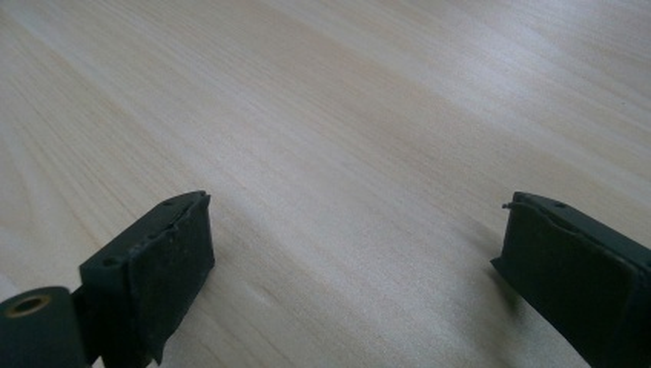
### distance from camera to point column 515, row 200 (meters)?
0.078

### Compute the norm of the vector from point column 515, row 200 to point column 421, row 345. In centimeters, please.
4.6

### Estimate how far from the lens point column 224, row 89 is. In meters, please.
0.133

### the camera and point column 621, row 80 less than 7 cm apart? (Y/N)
N

